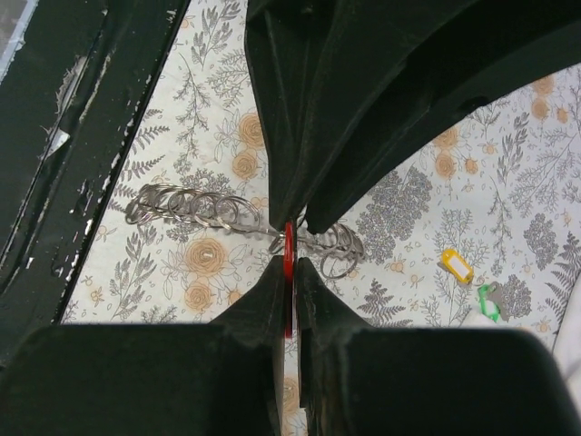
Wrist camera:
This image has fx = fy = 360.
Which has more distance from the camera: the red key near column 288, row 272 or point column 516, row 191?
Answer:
point column 516, row 191
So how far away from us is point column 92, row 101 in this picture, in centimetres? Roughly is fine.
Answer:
35 centimetres
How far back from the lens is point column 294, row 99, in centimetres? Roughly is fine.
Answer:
12 centimetres
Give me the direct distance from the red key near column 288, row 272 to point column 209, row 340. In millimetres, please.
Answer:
90 millimetres
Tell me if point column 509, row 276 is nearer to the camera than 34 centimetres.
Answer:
no
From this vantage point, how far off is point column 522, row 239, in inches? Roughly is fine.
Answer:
18 inches
